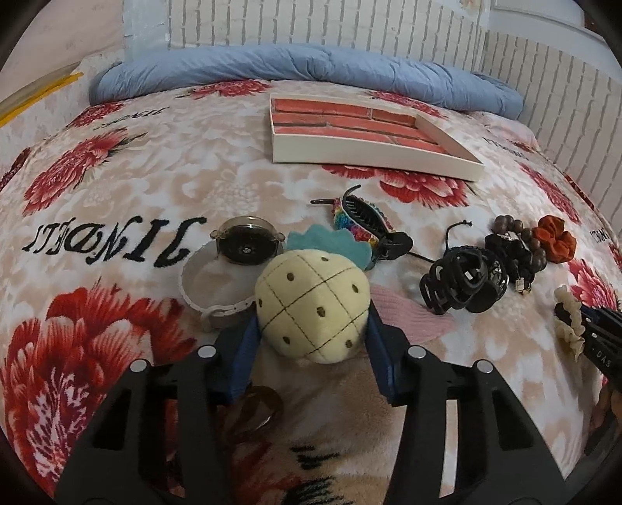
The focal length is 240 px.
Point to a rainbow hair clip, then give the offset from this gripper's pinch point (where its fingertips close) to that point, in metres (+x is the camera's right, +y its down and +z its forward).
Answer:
[362, 225], offset (0.039, -0.051, 0.047)

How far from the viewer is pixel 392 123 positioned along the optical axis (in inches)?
17.24

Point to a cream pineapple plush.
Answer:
[311,295]

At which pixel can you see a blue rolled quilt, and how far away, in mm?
(311, 66), 669 mm

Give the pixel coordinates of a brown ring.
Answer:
(256,408)

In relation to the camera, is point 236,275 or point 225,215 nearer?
point 236,275

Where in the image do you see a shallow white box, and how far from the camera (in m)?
[373,155], 0.270 m

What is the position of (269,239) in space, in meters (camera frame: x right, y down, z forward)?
(-0.026, -0.005, 0.152)

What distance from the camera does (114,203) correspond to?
0.625ft

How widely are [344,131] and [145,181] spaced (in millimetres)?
300

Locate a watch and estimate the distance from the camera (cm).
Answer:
(247, 241), 15.1 cm

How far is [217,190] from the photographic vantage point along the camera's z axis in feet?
0.71

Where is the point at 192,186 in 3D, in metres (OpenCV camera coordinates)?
(-0.120, -0.061, 0.217)

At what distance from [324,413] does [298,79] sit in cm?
90.9

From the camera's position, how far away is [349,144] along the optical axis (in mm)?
255

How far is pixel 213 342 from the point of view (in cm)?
12.0

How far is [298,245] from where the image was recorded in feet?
0.45

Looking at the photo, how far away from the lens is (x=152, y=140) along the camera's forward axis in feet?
0.97

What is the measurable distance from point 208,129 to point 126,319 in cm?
31.7

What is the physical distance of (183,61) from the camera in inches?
22.86

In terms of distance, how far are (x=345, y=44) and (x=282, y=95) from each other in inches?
37.01

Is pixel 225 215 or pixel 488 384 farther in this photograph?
pixel 225 215

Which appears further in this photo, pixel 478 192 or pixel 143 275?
pixel 478 192
